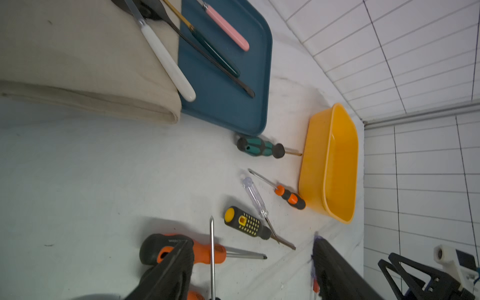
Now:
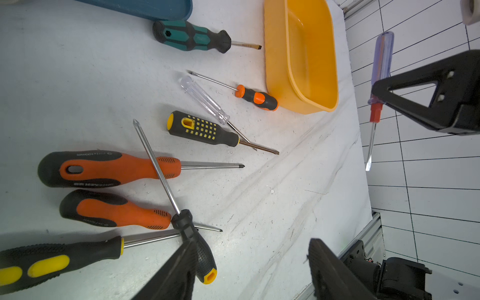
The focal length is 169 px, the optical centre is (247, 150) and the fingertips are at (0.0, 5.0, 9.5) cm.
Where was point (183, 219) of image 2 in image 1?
out of view
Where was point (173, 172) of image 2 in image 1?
[220, 261]
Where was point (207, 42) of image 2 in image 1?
[270, 153]
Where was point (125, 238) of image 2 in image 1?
out of view
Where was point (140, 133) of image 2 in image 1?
[212, 228]
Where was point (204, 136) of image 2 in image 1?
[249, 232]
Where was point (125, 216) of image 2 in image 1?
out of view
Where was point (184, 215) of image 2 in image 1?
out of view
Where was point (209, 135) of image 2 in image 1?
[253, 231]
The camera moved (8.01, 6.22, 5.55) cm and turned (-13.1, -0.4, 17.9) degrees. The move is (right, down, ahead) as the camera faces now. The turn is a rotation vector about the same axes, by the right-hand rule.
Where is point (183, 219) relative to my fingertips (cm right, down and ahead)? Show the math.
Same point in image 1: out of view, so can't triangulate
Depth by eye ≈ 17.6 cm
Right of the camera ≈ -6.8 cm
Down from the camera ≈ 6.8 cm
From the fingertips = (right, down, depth) - fingertips = (-6.8, 6.8, 17.6) - (0.0, 5.0, 9.5) = (-6.8, 1.8, 8.1) cm
Between the fingers? no
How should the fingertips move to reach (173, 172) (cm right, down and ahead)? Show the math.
Same point in image 1: (220, 261)
Lens distortion: small
With the camera's turn undone = (220, 261) rotated by (13.1, 0.4, -17.9) degrees = (250, 215)
Shift in x = 250 - 173 = 77 px
Pixels from centre = 250 - 247 = 3 px
Depth = (focal length × move right - pixels from centre × move ahead) / shift = (169 × 8.01 - 3 × 5.55) / 77 = (1353.69 - 16.65) / 77 = 1337.04 / 77 = 17.4 cm
Right of the camera ≈ -7.6 cm
Down from the camera ≈ 2.1 cm
From the fingertips = (right, down, depth) - fingertips = (-7.6, 2.1, 17.4) - (0.0, 5.0, 9.5) = (-7.6, -2.9, 7.9) cm
Between the fingers? no
